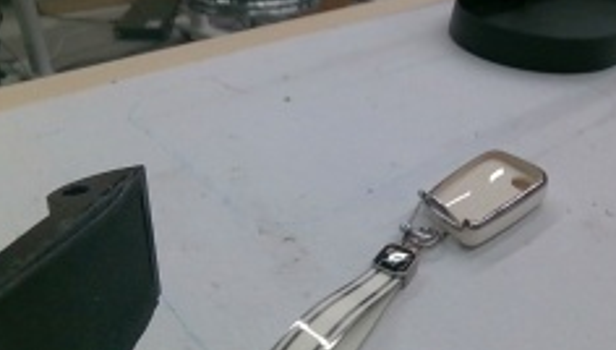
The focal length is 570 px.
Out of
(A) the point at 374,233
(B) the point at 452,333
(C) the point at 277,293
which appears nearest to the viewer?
(B) the point at 452,333

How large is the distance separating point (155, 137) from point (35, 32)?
1.586 m

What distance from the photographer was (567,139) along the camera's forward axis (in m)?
0.342

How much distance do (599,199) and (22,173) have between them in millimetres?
307

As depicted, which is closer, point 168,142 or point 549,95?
point 168,142

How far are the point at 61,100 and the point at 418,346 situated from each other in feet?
0.950

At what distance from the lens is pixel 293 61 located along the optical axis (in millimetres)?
443

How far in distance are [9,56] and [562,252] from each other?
197.4 centimetres

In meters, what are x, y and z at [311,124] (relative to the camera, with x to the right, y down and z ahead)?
(0.004, -0.032, 0.359)

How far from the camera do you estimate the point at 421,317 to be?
0.743 feet

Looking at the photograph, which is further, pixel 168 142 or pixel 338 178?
pixel 168 142

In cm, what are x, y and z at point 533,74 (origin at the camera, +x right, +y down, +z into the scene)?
(17.6, -7.8, 42.3)

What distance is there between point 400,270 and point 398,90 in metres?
0.193

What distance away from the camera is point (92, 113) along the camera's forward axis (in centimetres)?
37.3

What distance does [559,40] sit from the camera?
407mm

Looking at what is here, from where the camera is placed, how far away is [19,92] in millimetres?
441

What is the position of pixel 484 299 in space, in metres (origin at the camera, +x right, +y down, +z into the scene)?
(0.074, 0.052, 0.233)

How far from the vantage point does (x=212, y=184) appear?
1.005ft

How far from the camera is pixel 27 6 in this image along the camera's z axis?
5.532 feet

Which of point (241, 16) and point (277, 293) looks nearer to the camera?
point (277, 293)

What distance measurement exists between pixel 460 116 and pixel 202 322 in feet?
0.725

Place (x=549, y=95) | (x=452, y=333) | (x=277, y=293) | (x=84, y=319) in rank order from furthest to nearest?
(x=549, y=95) → (x=277, y=293) → (x=452, y=333) → (x=84, y=319)

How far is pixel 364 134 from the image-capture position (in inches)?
13.72
